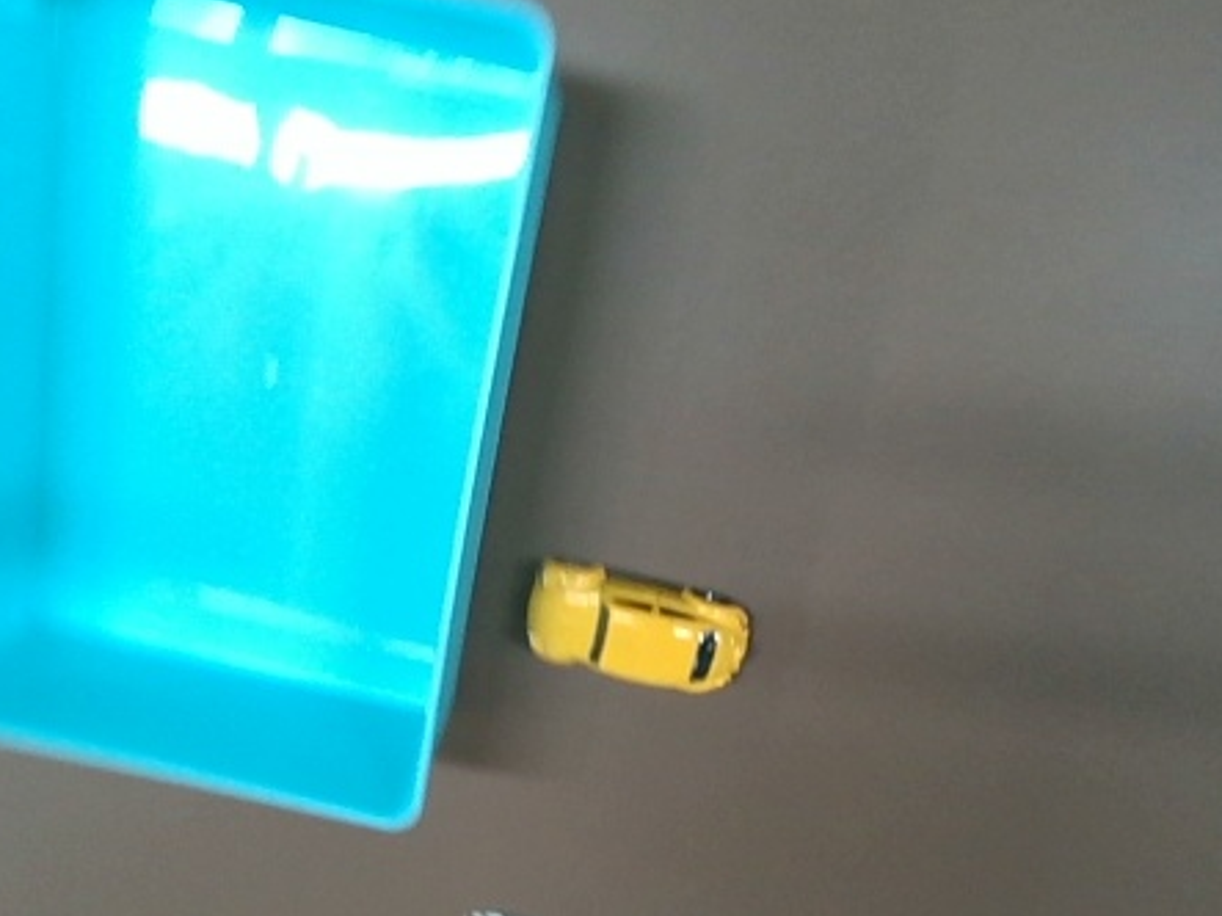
Question: teleop here, will the car fit between the pads at 80 millimetres open?
Answer: Yep

Question: Estimate the physical length of the car from the picture. In mm, please.
Answer: 106 millimetres

